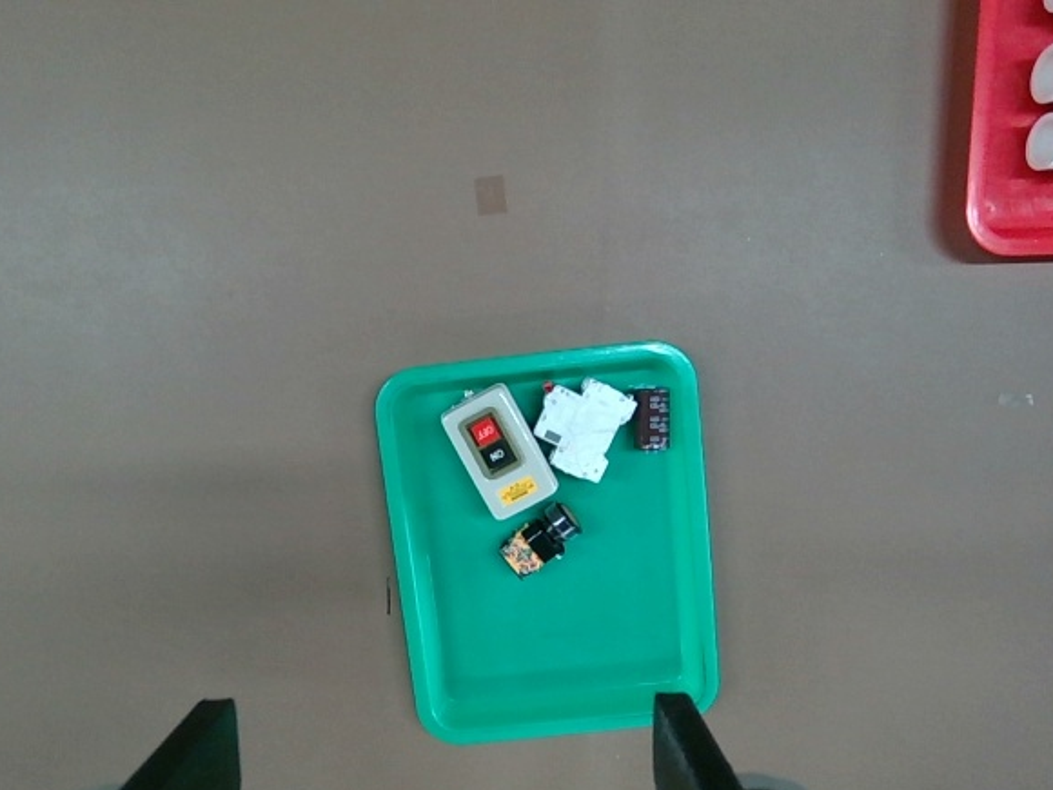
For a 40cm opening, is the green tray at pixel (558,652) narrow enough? Yep.
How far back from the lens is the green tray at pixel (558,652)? From the viewpoint of this photo, the green tray at pixel (558,652) is 24.7in away.
